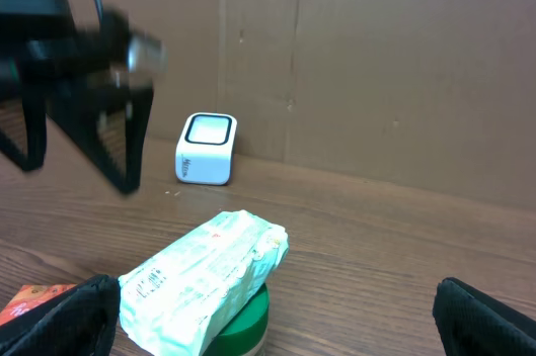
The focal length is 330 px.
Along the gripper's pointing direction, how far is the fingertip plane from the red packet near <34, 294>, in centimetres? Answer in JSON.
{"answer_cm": 14.0}

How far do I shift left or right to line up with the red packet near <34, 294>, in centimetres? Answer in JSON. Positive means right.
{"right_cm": -21.3}

